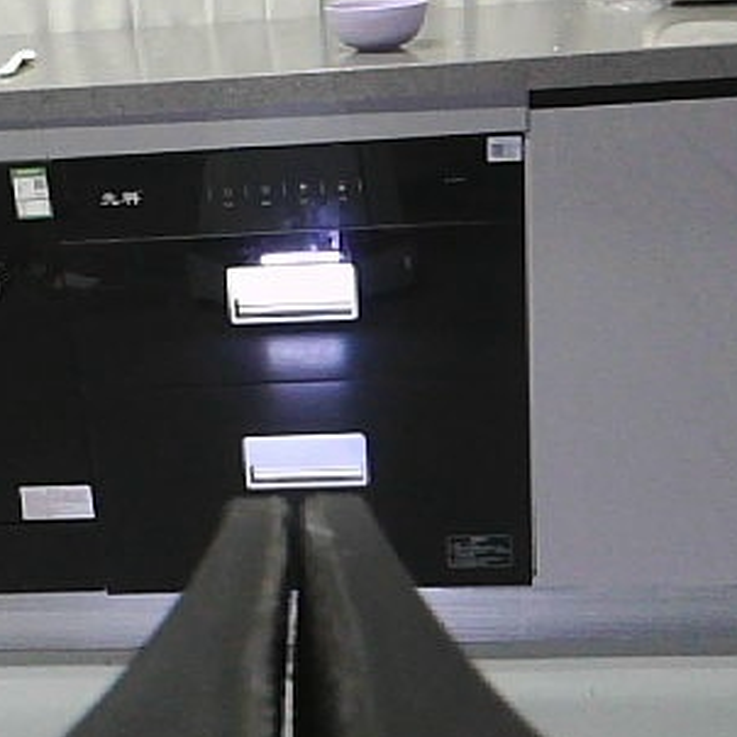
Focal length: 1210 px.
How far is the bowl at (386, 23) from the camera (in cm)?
152.6
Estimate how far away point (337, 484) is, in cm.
156.6
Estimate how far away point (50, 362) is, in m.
1.545
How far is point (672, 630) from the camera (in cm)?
161.5
